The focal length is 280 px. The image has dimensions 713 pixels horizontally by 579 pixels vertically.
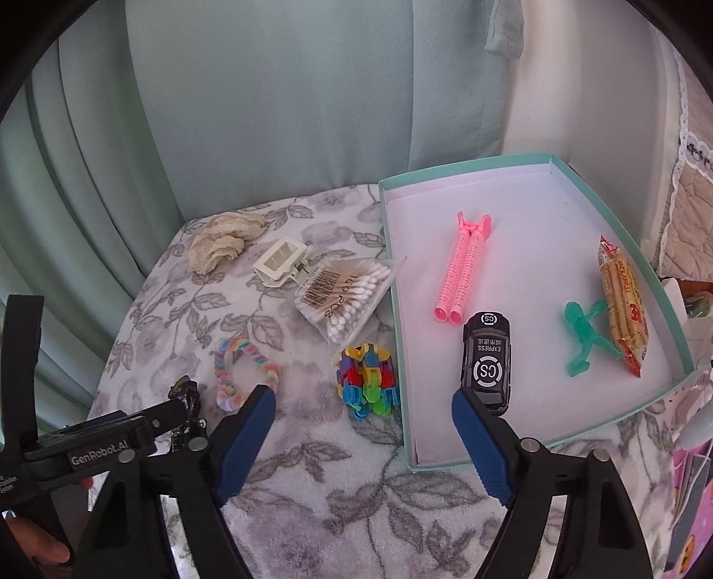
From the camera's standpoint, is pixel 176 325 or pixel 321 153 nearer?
pixel 176 325

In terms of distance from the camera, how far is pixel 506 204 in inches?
9.76

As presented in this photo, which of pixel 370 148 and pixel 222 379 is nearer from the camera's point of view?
pixel 222 379

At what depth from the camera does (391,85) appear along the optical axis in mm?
230

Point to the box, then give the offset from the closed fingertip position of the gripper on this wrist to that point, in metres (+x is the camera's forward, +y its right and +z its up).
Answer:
(512, 187), offset (0.130, 0.174, 0.183)

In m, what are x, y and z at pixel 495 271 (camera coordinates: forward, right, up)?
(0.211, 0.113, 0.036)

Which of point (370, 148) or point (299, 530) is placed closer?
point (299, 530)

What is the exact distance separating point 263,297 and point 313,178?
19.9cm

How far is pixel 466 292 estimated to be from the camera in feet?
0.618

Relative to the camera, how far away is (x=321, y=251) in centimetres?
29.3

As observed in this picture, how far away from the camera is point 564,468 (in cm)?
5.5

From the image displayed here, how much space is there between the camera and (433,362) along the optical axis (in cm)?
18.9

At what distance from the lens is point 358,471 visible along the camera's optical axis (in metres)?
0.156

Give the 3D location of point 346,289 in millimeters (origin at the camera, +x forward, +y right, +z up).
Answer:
(199, -10, 18)

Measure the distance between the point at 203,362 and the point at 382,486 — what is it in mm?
194

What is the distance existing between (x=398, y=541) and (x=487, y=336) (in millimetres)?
141

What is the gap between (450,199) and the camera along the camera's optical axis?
0.278 m

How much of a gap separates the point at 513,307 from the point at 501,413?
8.5 centimetres

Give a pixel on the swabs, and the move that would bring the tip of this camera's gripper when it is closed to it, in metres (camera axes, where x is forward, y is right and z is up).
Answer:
(350, 293), offset (0.071, -0.009, 0.051)
